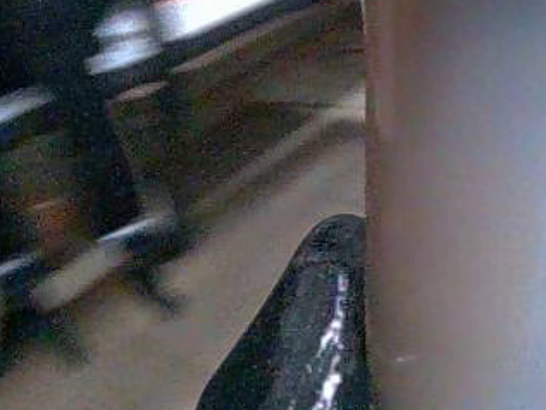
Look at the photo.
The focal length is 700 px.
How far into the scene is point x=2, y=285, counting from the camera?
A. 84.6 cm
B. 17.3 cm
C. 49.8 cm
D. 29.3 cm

C.

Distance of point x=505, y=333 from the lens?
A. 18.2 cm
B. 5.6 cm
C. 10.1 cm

B.

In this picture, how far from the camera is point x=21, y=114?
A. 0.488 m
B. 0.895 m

A.

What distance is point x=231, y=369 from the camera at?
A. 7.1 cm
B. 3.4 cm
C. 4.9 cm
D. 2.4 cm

A.

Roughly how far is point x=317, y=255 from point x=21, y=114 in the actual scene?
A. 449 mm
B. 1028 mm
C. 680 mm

A.

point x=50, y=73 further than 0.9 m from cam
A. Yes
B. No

B.

